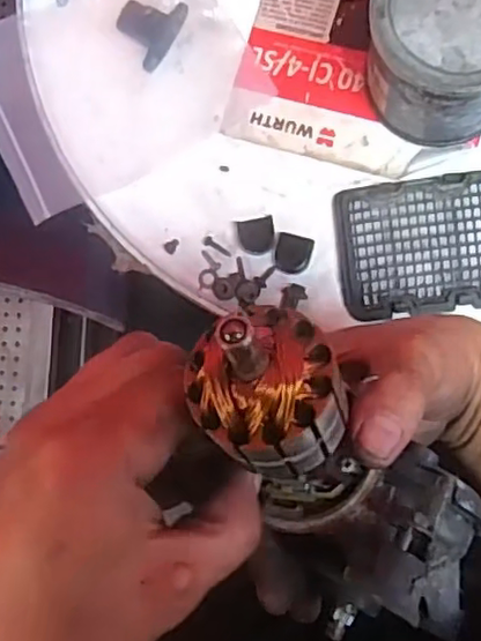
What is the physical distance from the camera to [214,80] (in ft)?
1.723

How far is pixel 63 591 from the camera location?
0.198m

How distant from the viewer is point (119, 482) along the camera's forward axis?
0.203 m

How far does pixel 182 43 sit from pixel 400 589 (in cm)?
43.3

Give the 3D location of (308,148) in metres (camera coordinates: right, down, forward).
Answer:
(0.049, -0.124, 0.512)

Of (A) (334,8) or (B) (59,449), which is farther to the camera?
(A) (334,8)

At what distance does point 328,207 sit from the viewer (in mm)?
503

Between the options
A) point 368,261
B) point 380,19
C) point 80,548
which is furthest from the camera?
point 368,261

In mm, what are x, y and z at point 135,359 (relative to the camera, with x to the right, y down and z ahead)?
(-37, 14, 245)

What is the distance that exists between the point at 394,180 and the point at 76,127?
23.9 centimetres

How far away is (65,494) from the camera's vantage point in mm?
197

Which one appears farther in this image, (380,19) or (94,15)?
(94,15)

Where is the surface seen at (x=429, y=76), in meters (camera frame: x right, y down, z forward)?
(0.108, -0.140, 0.408)

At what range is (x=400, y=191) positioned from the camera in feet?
1.596

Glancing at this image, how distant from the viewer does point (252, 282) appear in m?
0.502

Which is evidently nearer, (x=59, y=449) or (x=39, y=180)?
(x=59, y=449)

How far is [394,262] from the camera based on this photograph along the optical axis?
48.7 centimetres

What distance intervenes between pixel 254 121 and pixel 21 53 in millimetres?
186

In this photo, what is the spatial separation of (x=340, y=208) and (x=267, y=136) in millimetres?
78

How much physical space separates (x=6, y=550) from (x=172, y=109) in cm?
39.8

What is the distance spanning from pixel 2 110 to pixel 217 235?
186mm

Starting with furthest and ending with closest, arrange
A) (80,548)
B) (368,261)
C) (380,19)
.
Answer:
(368,261)
(380,19)
(80,548)

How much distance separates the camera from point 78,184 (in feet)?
1.705
